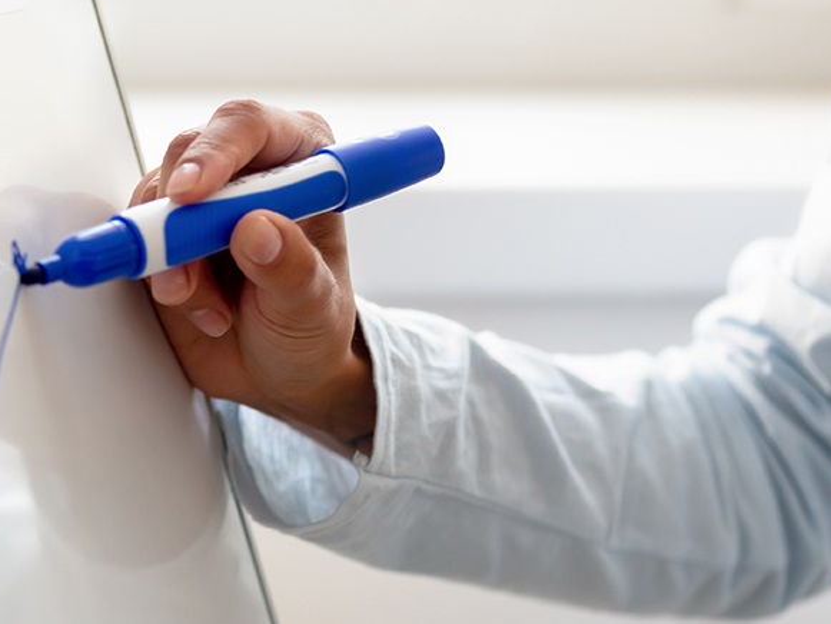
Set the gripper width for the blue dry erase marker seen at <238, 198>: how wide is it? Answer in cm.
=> 1.7 centimetres
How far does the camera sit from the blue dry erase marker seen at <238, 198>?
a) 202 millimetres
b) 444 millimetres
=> b)
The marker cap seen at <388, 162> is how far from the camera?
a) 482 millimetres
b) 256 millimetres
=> a)
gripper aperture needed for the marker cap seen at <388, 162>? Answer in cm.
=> 1.8 centimetres
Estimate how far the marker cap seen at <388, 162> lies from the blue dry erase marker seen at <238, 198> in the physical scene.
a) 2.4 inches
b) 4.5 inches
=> a)
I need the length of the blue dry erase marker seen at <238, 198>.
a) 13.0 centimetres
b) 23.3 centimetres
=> a)
